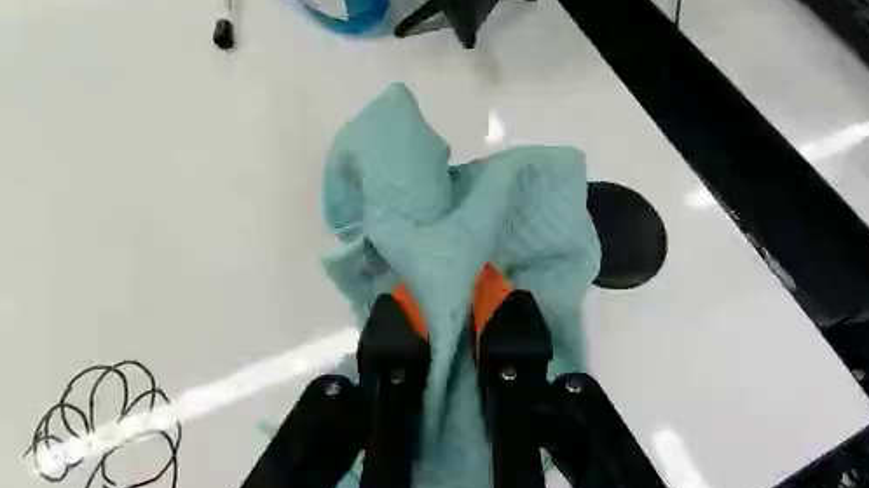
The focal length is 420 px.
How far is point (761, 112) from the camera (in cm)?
37.1
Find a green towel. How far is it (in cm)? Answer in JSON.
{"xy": [419, 222], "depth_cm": 16.6}
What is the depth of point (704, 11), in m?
0.426
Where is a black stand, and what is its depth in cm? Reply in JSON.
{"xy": [407, 25], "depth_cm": 41.0}
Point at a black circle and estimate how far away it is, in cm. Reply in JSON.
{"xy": [629, 225], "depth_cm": 32.8}
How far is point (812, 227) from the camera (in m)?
0.362
